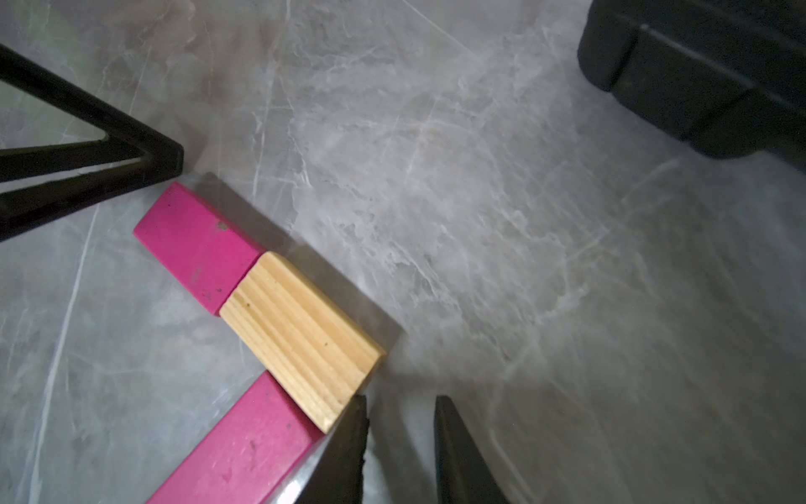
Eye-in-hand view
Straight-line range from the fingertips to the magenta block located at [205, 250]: 10 centimeters.
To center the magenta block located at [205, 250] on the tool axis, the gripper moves 8 centimeters to the left and 4 centimeters up.
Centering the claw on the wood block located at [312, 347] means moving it 3 centimeters to the left and 2 centimeters up.
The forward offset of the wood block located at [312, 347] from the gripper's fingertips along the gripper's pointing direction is 1 centimeter.
